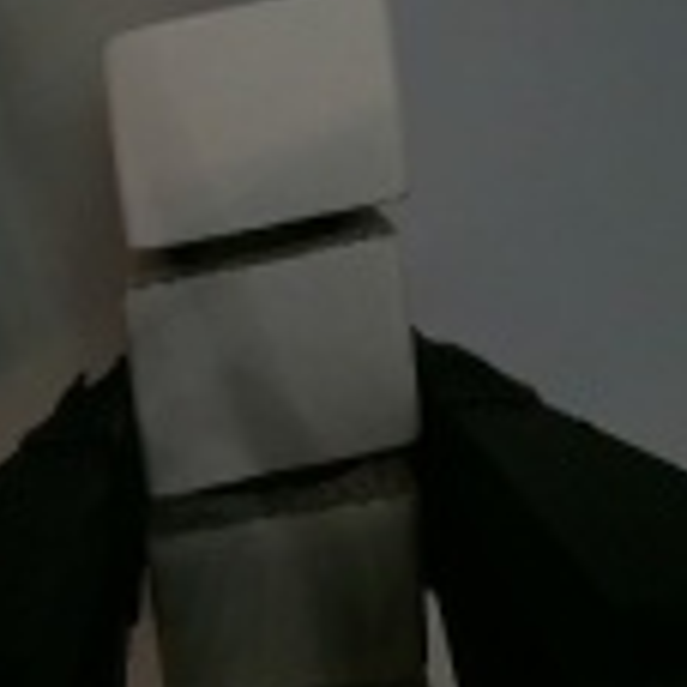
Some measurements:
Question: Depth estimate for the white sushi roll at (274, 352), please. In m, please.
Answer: 0.107 metres, roughly.

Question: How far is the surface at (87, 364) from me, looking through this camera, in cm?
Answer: I'd say 17.1 centimetres.

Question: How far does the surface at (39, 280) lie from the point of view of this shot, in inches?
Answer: The camera is 6.6 inches from the surface at (39, 280).

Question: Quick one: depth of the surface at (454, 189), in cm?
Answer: The surface at (454, 189) sits about 17.9 centimetres away.

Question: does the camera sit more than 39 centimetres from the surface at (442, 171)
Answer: No.

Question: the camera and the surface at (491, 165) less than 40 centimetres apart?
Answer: Yes.

